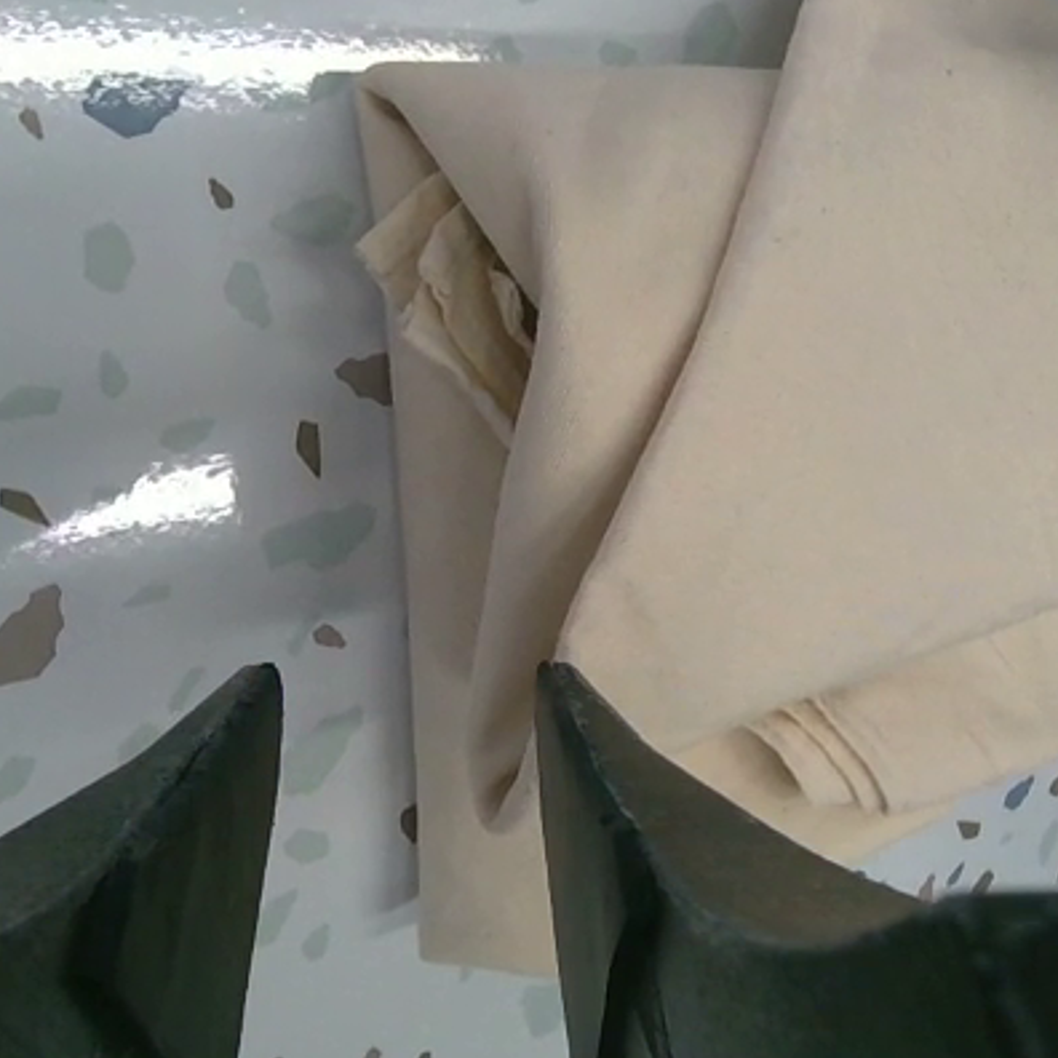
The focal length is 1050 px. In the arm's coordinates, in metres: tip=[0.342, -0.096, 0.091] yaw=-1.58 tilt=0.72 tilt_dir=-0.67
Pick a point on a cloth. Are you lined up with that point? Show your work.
Cloth: pixel (829, 383)
Where the gripper would land if lowered vertically: (241, 524)
Offset right in the image ≈ 0.094 m
Offset up in the image ≈ 0.032 m
Image right, in the arm's axes = (cos(yaw), sin(yaw)) = (cos(-1.58), sin(-1.58)) = (-0.009, -1.000)
Image up, in the arm's axes = (-sin(yaw), cos(yaw)) = (1.000, -0.009)
Move = offset right × image right + offset up × image up = 0.094 × (-0.009, -1.000) + 0.032 × (1.000, -0.009) = (0.031, -0.094) m
Target = tip + move = (0.342, -0.096) + (0.031, -0.094) = (0.373, -0.190) m
Length of the move = √(0.031² + (-0.094)²) = 0.099 m
Lined up (within 0.02 m)? 0.099 ≥ 0.02, so no
